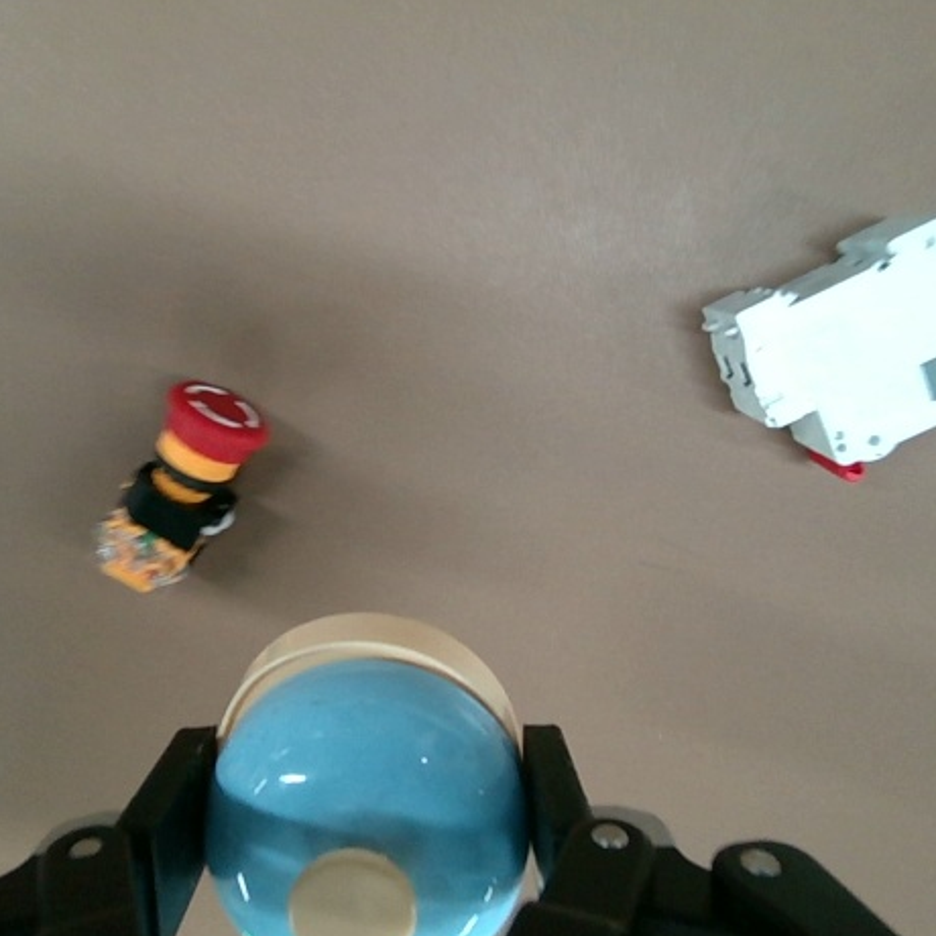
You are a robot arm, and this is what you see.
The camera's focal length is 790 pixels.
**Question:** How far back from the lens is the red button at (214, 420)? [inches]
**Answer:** Looks like 10.8 in.

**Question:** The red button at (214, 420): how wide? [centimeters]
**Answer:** Looks like 3.6 cm.

